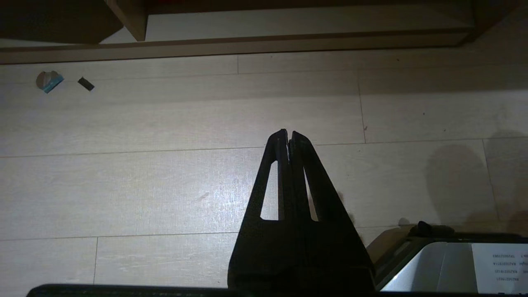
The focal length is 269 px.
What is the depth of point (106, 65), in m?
0.699
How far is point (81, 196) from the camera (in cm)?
63.4
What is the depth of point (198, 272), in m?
0.593
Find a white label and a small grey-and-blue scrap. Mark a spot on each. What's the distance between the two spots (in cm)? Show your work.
White label: pixel (500, 261), depth ≈ 36.2 cm
Small grey-and-blue scrap: pixel (51, 83), depth ≈ 69.2 cm
Offset across the image ≈ 93.7 cm
Depth offset = 69.2 − 36.2 = 33.0 cm
Distance = √(offset across the image² + depth offset²) = √(93.7² + 33.0²) = 99.3 cm
